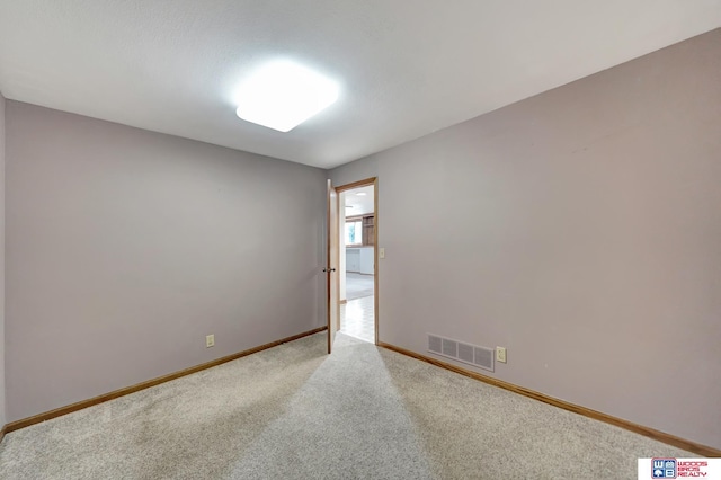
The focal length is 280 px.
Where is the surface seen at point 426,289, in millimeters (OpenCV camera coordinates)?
(702, 522, 2955)

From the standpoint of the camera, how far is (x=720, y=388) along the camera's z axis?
1530mm

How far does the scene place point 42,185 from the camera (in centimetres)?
210

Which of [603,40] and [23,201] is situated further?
[23,201]

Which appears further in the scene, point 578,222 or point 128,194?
point 128,194

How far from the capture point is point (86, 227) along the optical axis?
89.2 inches

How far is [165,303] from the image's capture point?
8.77 feet

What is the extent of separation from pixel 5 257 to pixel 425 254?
336 cm

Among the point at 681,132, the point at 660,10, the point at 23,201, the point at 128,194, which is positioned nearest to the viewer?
the point at 660,10

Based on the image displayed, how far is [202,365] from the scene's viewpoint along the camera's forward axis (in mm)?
2875

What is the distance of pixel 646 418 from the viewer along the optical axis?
174 cm

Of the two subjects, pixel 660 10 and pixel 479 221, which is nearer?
pixel 660 10

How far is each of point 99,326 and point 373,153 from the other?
3.17 metres

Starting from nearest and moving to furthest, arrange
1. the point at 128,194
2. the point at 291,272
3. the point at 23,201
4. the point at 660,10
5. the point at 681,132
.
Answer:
1. the point at 660,10
2. the point at 681,132
3. the point at 23,201
4. the point at 128,194
5. the point at 291,272

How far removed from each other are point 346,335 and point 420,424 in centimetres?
206

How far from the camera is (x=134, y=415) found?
2094 mm

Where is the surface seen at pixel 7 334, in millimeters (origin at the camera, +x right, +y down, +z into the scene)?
(-2503, 667, 1965)

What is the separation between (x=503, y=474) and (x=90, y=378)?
3072 millimetres

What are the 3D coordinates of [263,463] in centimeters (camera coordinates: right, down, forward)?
(-56, 128, 159)

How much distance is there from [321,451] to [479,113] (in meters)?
2.83

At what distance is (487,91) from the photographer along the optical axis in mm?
2086

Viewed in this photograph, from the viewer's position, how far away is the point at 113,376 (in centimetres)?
237

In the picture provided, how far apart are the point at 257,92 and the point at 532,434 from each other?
295 cm
